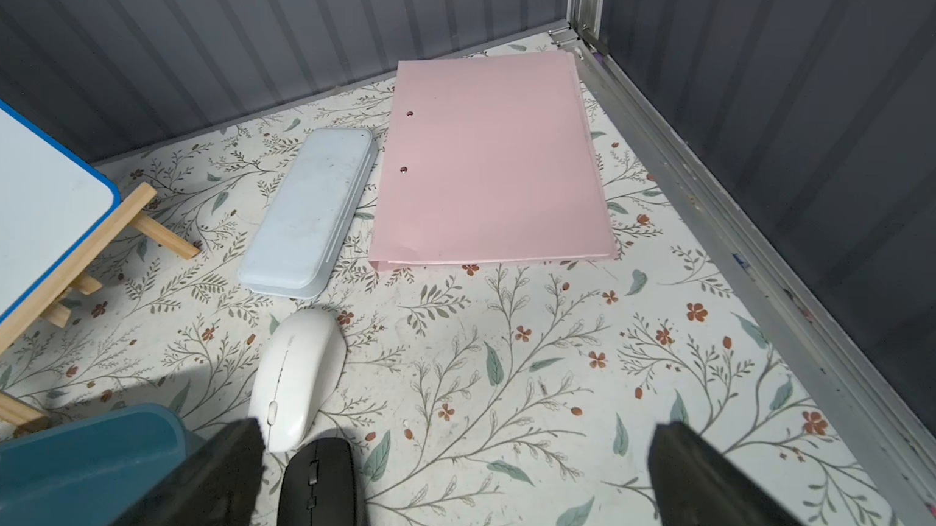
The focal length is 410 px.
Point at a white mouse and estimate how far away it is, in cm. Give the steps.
Pixel: (301, 361)
Edges: (260, 358), (327, 399)
Span in pixels = √((327 - 260)² + (399 - 358)²) = 79 px
Real span ≈ 6.6 cm
Depth = focal length · real span / span in pixels = 410 · 6.6 / 79 = 34.3 cm
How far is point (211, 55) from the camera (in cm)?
54.0
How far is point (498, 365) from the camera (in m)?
0.348
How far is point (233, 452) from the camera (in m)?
0.084
